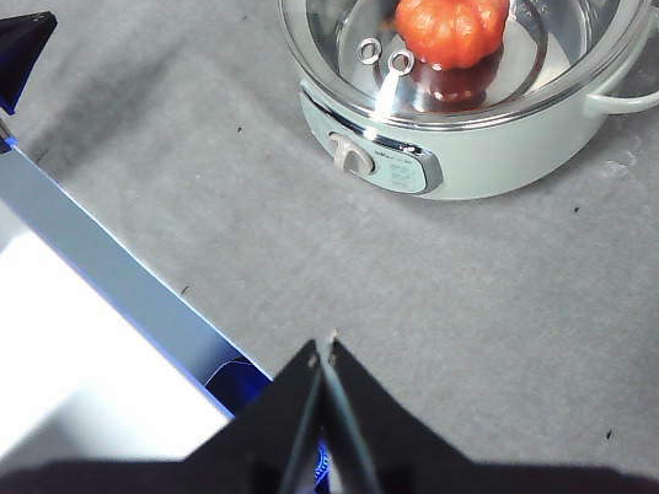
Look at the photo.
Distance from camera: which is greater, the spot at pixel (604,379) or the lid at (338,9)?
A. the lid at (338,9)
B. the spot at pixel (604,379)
A. the lid at (338,9)
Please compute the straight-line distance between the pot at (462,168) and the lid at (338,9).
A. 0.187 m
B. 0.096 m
A. 0.187 m
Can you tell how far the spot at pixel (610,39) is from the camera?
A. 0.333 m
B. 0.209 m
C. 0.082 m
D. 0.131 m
A. 0.333 m
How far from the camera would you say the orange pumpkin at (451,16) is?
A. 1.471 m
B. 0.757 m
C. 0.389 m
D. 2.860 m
C. 0.389 m
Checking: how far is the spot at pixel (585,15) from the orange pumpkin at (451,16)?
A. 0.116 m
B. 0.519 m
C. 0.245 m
A. 0.116 m
